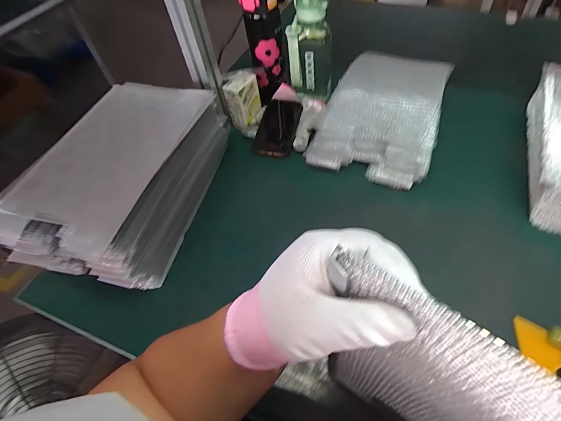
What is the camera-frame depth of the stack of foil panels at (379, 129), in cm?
62.7
